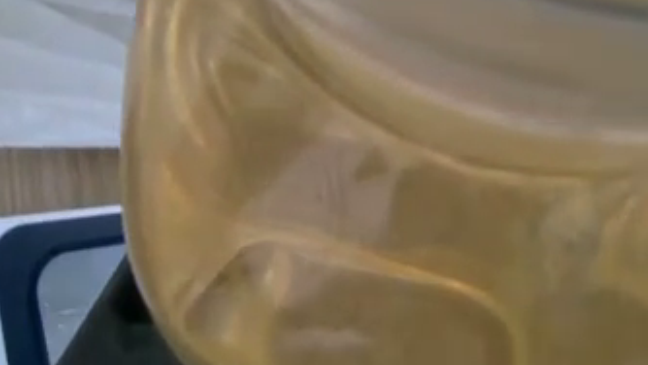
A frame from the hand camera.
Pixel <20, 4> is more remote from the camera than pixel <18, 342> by 9.8 centimeters.
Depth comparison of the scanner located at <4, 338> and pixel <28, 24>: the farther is pixel <28, 24>.
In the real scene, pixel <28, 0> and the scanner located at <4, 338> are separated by 17.1 centimeters, point to point.
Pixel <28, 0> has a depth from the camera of 29.5 centimeters.
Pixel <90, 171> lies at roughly 29.4 centimeters from the camera.
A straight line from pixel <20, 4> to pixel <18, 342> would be 16.8 centimeters long.
